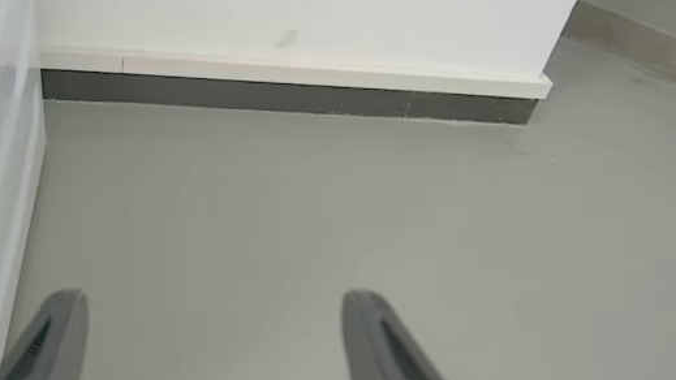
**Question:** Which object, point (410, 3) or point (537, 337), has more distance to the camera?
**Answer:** point (410, 3)

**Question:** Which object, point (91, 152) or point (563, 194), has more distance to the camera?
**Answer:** point (563, 194)

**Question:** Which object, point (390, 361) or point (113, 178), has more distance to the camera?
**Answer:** point (113, 178)

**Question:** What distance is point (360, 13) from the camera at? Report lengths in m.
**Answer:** roughly 0.863 m

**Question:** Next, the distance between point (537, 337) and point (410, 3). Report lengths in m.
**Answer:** roughly 0.438 m

